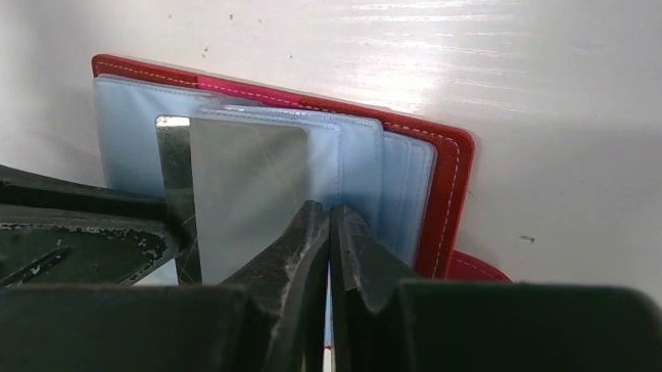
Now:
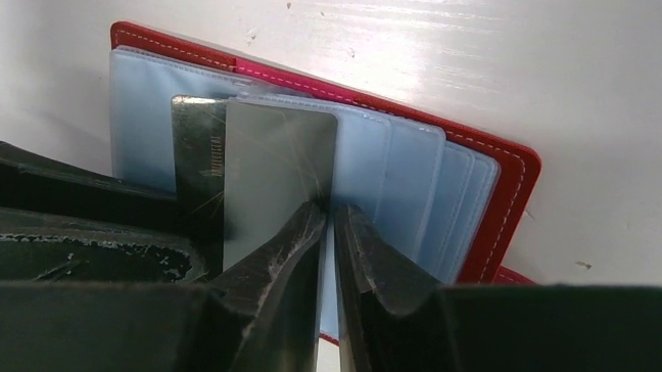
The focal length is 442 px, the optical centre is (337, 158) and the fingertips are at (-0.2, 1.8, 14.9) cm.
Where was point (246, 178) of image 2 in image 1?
[226, 190]
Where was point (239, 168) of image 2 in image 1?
[219, 181]
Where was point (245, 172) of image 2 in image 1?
[225, 184]
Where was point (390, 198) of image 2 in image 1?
[347, 193]
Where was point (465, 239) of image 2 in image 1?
[413, 226]
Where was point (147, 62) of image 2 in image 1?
[124, 87]
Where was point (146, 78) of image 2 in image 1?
[125, 100]
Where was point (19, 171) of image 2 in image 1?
[5, 184]
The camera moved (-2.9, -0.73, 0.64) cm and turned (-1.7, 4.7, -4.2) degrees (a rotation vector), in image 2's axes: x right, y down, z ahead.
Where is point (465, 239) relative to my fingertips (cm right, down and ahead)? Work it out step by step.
In image 1: (413, 226)
Lens distortion: small
Corrected for the turn = (413, 226) rotated by (1.7, -4.7, 4.2) degrees = (371, 216)
Disparity in x = 371 - 465 = -94 px
Pixels from centre = 371 - 337 = 34 px
Depth = (focal length * move right - pixels from centre * move ahead) / disparity = (442 * (-2.9) - 34 * 0.64) / (-94) = (-1281.8 - 21.76) / (-94) = -1303.56 / (-94) = 13.9 cm
Right of the camera = (x - centre x) * depth / focal length = (465 - 337) * 13.9 / 442 = 4.0 cm
Down from the camera = (y - centre y) * depth / focal length = (239 - 158) * 13.9 / 442 = 2.5 cm
Offset = (right, down, depth) - fingertips = (4.0, 2.5, 13.9) - (-0.2, 1.8, 14.9) = (4.2, 0.7, -1.0) cm
Between the fingers? maybe
